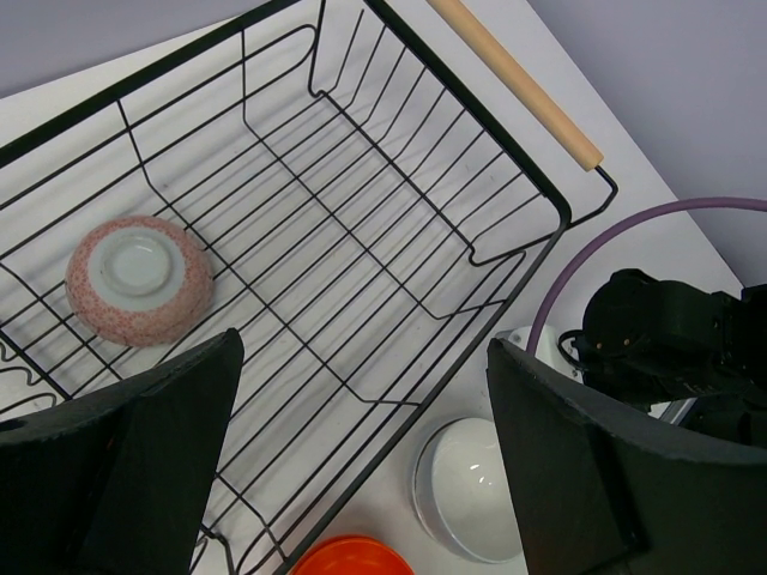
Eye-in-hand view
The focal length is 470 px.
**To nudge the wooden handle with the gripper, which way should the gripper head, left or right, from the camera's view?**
right

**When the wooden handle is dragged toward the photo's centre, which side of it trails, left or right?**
right

